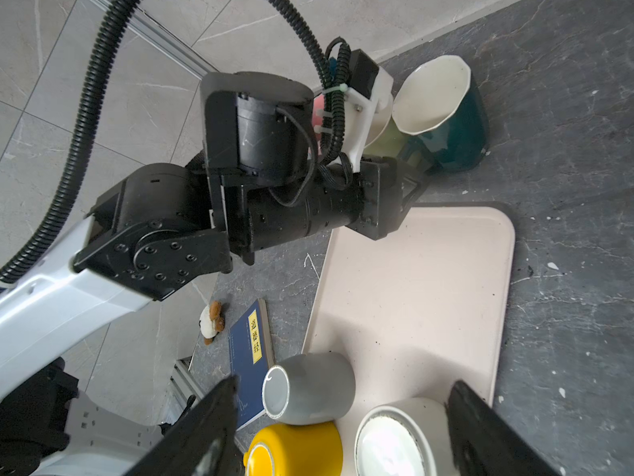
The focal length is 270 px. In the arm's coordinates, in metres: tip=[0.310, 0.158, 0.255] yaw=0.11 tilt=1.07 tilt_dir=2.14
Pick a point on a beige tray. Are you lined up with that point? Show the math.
Beige tray: pixel (411, 301)
Where the gripper would land if lowered vertically: (502, 382)
Error right in the picture ≈ -0.085 m
Error up in the picture ≈ 0.085 m
Picture right, in the arm's axes = (cos(yaw), sin(yaw)) = (cos(0.11), sin(0.11)) = (0.994, 0.110)
Picture up, in the arm's axes = (-sin(yaw), cos(yaw)) = (-0.110, 0.994)
Move = error right × picture right + error up × picture up = -0.085 × (0.994, 0.110) + 0.085 × (-0.110, 0.994) = (-0.094, 0.075) m
Goal = tip + move = (0.310, 0.158) + (-0.094, 0.075) = (0.216, 0.233) m
Distance to move = √((-0.094)² + 0.075²) = 0.120 m
Lined up (within 0.02 m)? 0.120 ≥ 0.02, so no
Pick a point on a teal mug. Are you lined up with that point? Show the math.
Teal mug: pixel (449, 88)
Where the gripper would land if lowered vertically: (502, 382)
Error right in the picture ≈ 0.027 m (as if seen from straight overhead; perspective puts the point's pixel left of the landing spot)
Error up in the picture ≈ 0.267 m
Picture right, in the arm's axes = (cos(yaw), sin(yaw)) = (cos(0.11), sin(0.11)) = (0.994, 0.110)
Picture up, in the arm's axes = (-sin(yaw), cos(yaw)) = (-0.110, 0.994)
Move = error right × picture right + error up × picture up = 0.027 × (0.994, 0.110) + 0.267 × (-0.110, 0.994) = (-0.003, 0.268) m
Goal = tip + move = (0.310, 0.158) + (-0.003, 0.268) = (0.307, 0.426) m
Distance to move = √((-0.003)² + 0.268²) = 0.268 m
Lined up (within 0.02 m)? 0.268 ≥ 0.02, so no
